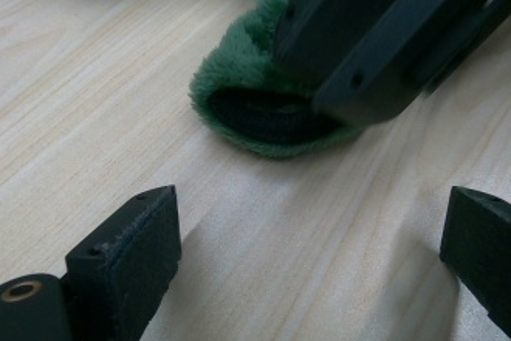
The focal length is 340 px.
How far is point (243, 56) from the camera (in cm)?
10.0
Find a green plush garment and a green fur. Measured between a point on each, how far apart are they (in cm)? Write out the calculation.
Green plush garment: pixel (251, 99), depth: about 10.7 cm
Green fur: pixel (237, 65), depth: about 9.8 cm
Offset across the image: about 0.9 cm
Depth offset = 10.7 - 9.8 = 0.9 cm
Straight-line distance = sqrt(offset across the image^2 + depth offset^2) = sqrt(0.9^2 + 0.9^2) = 1.3 cm
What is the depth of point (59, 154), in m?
0.121
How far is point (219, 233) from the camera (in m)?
0.107
